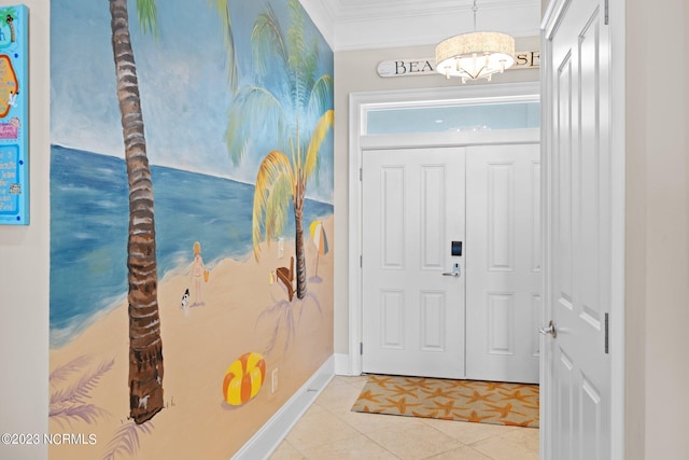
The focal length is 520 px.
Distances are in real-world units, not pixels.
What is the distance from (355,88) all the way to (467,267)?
1.70 m

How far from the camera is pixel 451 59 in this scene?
3.30 meters

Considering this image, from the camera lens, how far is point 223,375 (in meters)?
2.31

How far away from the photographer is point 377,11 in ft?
13.3

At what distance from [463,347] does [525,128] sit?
1764mm

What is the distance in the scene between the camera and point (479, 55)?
129 inches

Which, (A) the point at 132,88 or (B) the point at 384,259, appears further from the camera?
(B) the point at 384,259

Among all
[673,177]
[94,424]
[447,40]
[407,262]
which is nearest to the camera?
[673,177]

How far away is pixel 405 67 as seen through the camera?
4.10 m

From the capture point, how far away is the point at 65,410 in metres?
1.39

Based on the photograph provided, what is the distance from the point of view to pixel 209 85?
2.16 meters

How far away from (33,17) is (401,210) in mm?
3150

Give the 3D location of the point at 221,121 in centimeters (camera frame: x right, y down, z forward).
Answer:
(-54, -48, 227)

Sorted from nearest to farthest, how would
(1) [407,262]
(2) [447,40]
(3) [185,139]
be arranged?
(3) [185,139]
(2) [447,40]
(1) [407,262]

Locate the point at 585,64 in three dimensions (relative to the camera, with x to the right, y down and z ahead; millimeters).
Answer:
(747, -515, 1607)

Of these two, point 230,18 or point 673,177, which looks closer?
point 673,177

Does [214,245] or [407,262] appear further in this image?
[407,262]

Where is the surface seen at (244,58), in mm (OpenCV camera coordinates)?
(-485, -833, 2521)

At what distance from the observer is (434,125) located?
4.15m

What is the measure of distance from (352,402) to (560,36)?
2.63 meters

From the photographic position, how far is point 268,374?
2.81 metres

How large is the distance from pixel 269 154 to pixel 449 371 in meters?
2.38

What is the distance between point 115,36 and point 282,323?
1849 millimetres
